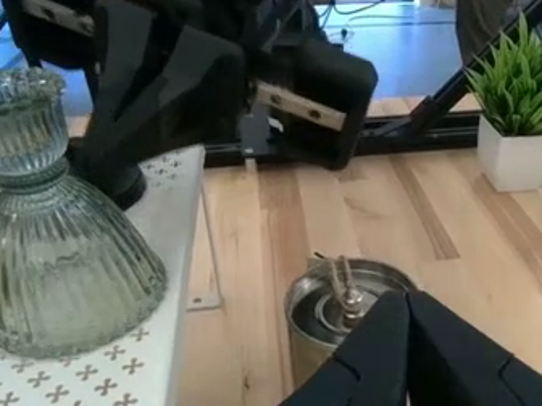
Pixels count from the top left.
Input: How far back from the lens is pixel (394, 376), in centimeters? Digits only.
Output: 6.6
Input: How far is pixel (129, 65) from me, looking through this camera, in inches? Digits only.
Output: 9.4
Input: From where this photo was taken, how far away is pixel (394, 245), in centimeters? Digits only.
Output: 51.3
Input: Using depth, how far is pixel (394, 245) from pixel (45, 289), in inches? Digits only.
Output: 14.5
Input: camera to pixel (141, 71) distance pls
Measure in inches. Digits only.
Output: 9.4
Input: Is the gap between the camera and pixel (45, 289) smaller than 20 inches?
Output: Yep.
